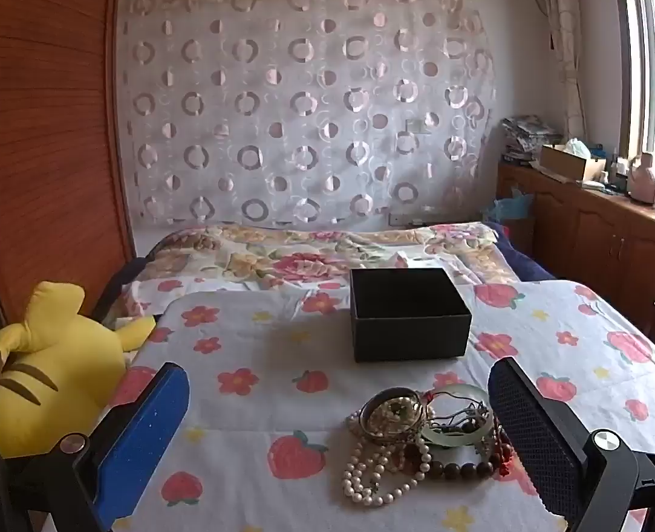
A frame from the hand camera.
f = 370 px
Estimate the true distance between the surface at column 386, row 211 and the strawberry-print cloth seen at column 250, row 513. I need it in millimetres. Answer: 2185 mm.
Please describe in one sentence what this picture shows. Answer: The picture shows a black open box and a pile of beaded jewellery and bangles on a fruit- and flower-patterned cloth in a bedroom, with a yellow plush toy to the left and two gripper fingers in the foreground.
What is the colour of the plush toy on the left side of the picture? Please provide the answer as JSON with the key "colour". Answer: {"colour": "yellow"}
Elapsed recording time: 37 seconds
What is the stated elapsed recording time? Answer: The stated elapsed recording time is 37 seconds.
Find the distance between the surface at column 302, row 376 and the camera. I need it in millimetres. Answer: 383 mm.
